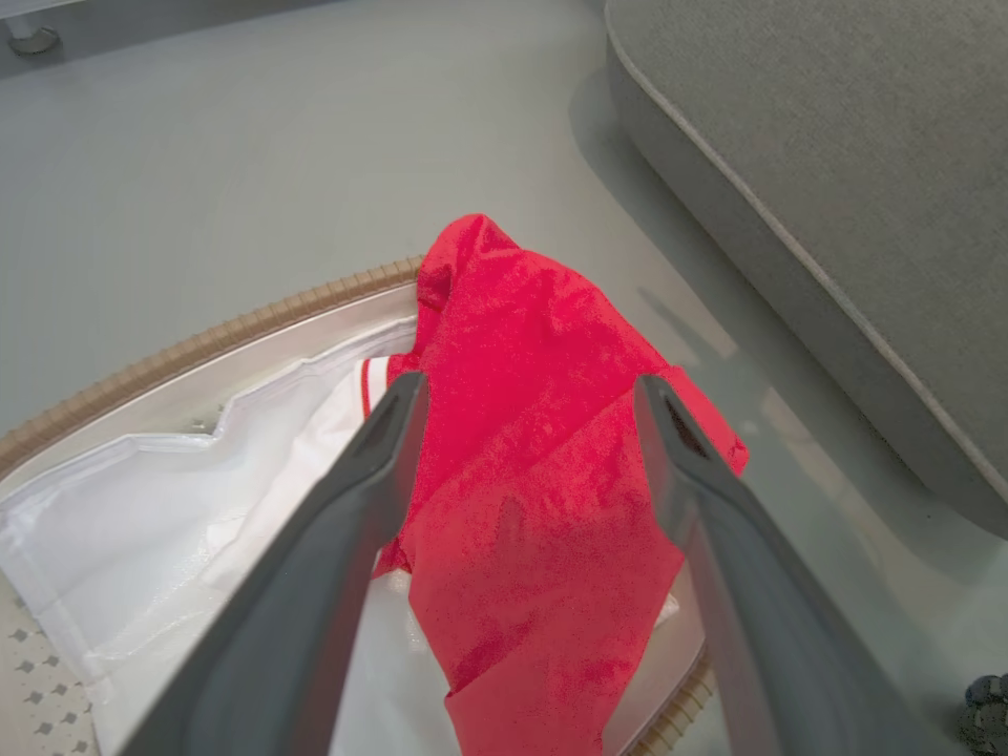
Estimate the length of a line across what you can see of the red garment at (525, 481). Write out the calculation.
Physical size ≈ 18.1 cm
Endpoints: (437, 659), (612, 306)
Apparent size = √((612 − 437)² + (659 − 306)²) = 394 px
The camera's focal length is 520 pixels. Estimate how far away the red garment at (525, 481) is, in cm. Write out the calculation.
Distance = focal length × physical size / apparent size = 520 × 18.1 / 394 = 23.9 cm
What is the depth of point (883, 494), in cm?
44.4
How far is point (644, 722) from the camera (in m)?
0.204
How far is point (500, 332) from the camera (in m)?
0.253
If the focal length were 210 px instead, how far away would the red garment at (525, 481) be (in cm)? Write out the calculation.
Distance = focal length × physical size / apparent size = 210 × 18.1 / 394 = 9.6 cm
